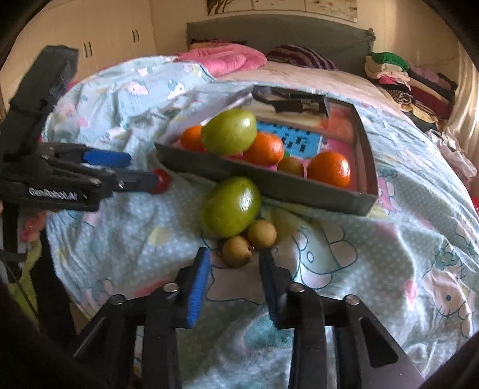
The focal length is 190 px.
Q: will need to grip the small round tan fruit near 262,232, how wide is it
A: 2.2 centimeters
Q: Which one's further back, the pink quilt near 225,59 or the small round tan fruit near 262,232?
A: the pink quilt
